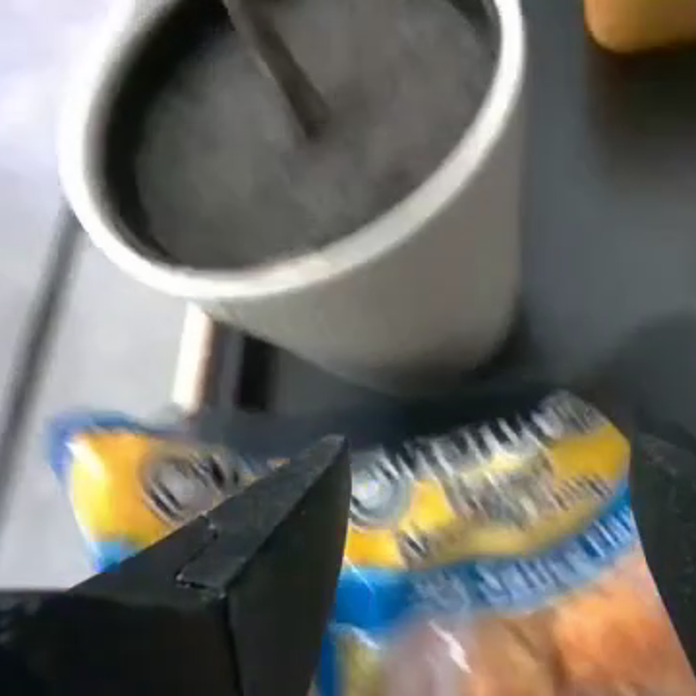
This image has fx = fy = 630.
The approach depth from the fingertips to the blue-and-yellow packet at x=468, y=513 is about 1.8 in.
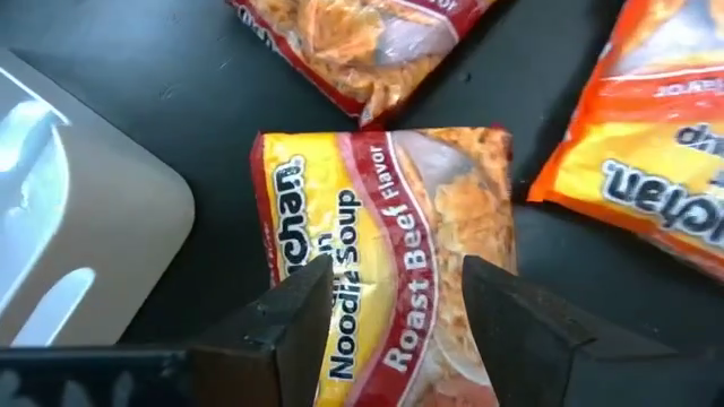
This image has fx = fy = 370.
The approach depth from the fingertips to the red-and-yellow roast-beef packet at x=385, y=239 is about 0.9 in.
